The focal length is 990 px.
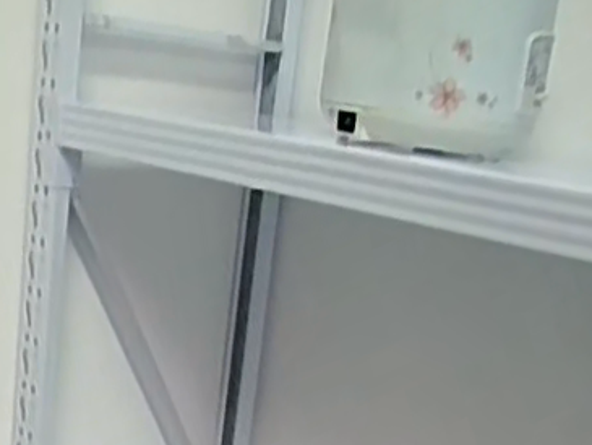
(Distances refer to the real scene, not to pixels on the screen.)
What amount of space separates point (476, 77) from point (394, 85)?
0.074 m

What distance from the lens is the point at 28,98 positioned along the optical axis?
116.4 centimetres

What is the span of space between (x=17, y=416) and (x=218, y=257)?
16.70 inches

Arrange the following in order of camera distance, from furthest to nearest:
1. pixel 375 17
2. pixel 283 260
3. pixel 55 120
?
pixel 283 260 > pixel 55 120 > pixel 375 17

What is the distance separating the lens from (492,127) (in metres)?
0.968

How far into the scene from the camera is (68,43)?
115.6 centimetres

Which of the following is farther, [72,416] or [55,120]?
[72,416]

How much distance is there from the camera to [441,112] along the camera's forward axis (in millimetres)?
933

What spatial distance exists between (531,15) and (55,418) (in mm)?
777

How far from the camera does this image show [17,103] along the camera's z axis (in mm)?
1162

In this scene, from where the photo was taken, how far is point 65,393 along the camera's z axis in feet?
4.253

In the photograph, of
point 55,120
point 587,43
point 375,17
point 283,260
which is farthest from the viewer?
point 283,260

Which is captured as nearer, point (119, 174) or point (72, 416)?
point (72, 416)

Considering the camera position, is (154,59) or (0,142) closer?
(0,142)

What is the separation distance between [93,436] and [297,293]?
0.366 m

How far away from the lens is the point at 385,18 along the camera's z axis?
93.9 centimetres

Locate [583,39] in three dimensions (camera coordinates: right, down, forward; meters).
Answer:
(0.365, -0.230, 1.307)

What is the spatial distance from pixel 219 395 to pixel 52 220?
0.479 meters

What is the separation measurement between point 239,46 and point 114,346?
473mm

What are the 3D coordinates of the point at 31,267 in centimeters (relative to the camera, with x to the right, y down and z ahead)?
(-31.9, 5.4, 118.0)

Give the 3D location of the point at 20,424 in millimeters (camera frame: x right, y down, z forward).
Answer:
(-345, 252, 1207)

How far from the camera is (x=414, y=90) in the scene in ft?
3.028

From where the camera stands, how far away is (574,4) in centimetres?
132.0
